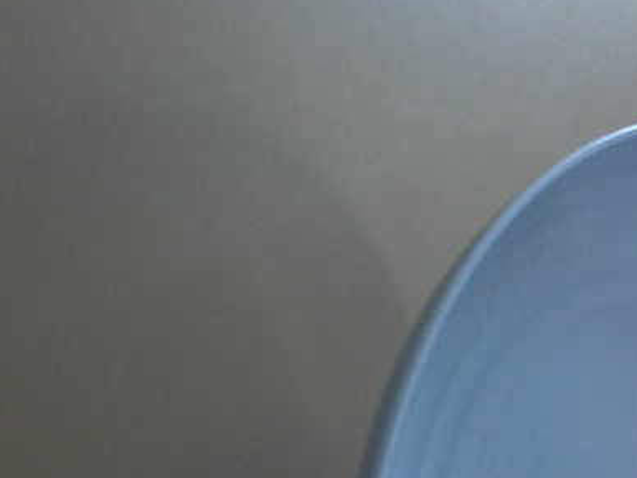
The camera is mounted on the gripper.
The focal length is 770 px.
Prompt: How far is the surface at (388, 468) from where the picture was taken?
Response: ~18cm.

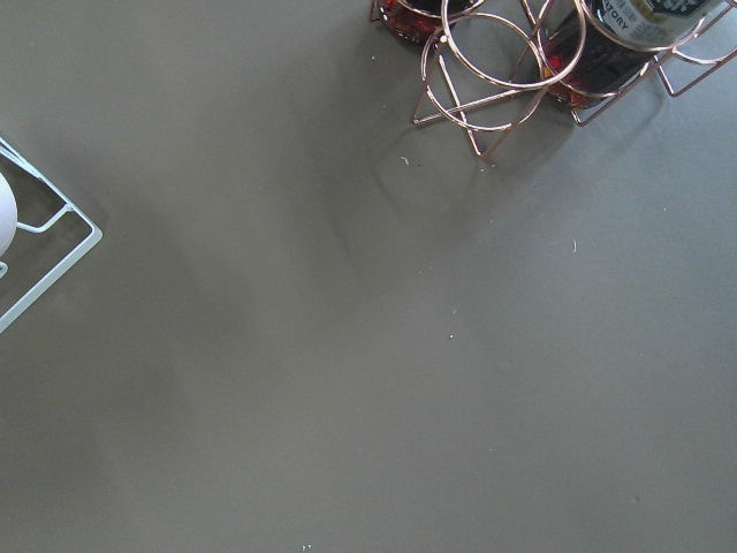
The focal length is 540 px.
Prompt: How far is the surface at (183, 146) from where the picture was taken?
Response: ~40cm.

